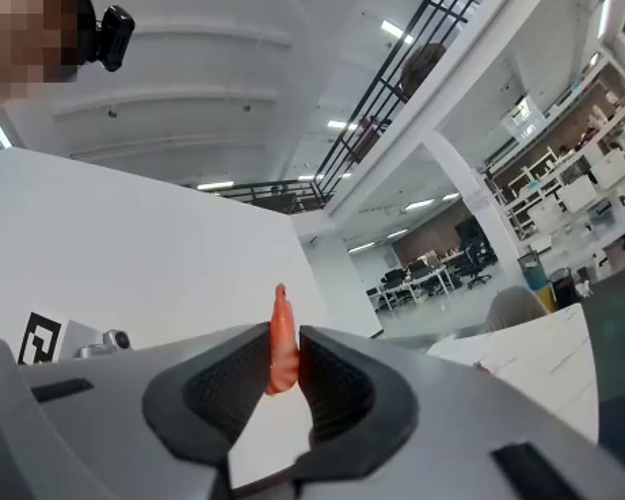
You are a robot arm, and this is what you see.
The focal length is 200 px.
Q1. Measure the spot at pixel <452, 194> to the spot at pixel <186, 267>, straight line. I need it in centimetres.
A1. About 729.8 cm

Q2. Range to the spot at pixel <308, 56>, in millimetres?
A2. About 3216 mm

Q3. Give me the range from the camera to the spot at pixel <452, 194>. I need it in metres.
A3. About 5.811 m

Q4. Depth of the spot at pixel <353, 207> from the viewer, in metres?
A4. About 3.641 m

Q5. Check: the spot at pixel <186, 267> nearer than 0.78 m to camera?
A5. No

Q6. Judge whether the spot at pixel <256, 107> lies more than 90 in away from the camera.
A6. Yes

